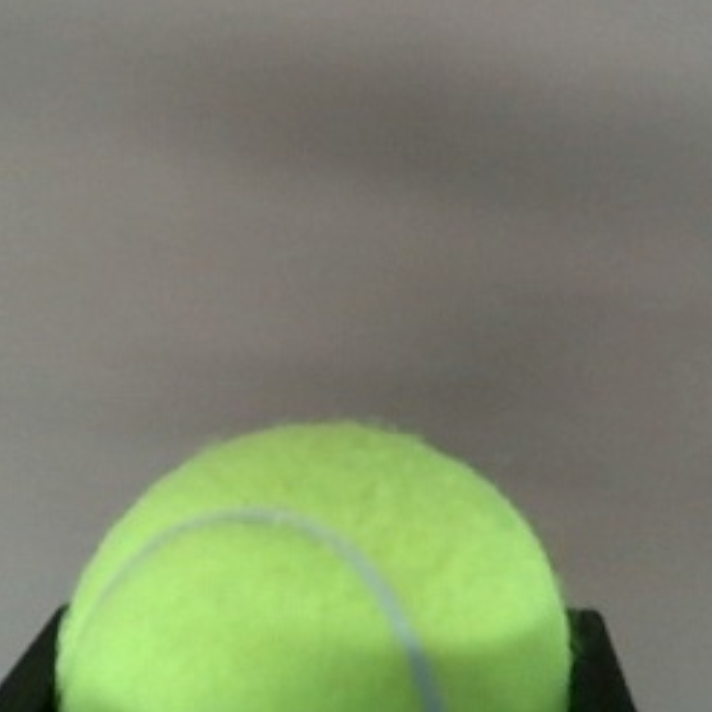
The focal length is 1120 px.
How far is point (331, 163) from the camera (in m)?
0.315
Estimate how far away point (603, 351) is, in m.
0.354
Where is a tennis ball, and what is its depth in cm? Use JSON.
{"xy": [316, 646], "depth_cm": 11.2}
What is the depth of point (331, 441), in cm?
13.8
